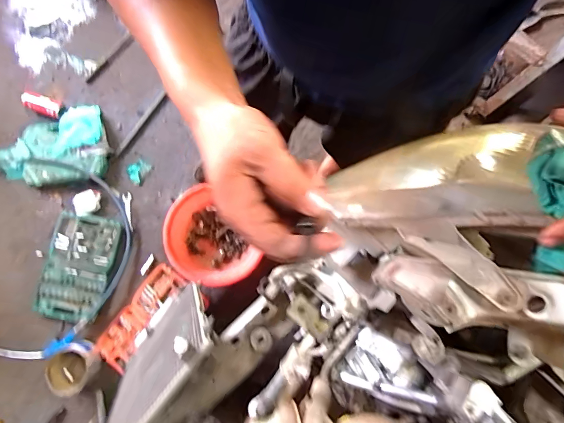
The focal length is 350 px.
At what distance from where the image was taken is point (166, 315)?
4.138 feet

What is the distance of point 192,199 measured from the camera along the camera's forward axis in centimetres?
134.2

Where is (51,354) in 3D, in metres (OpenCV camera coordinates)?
(-0.817, 0.503, 1.244)

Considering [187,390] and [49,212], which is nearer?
[187,390]

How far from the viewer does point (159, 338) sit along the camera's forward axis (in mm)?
1160

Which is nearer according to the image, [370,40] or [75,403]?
[370,40]

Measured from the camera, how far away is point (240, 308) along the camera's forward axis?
54.18 inches

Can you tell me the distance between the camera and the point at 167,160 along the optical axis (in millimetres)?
1461

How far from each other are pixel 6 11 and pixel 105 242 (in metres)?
1.214

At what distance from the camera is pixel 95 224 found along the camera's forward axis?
1382 millimetres

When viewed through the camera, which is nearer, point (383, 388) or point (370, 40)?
point (370, 40)

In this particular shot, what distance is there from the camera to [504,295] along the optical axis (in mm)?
373

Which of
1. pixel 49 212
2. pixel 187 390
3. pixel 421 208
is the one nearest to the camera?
pixel 421 208

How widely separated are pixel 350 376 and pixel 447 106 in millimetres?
441

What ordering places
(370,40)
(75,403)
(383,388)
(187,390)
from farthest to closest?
1. (75,403)
2. (187,390)
3. (383,388)
4. (370,40)

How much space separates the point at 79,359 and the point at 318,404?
42.14 inches

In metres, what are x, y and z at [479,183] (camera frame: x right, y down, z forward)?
(0.229, -0.033, 0.416)

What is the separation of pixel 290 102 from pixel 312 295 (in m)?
0.483

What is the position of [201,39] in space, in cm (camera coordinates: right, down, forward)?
(-7.5, -15.9, 31.8)

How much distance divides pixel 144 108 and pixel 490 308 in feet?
4.869

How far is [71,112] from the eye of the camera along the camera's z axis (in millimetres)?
1435

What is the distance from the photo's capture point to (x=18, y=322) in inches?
56.12

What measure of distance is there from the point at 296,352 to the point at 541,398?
36.4 cm
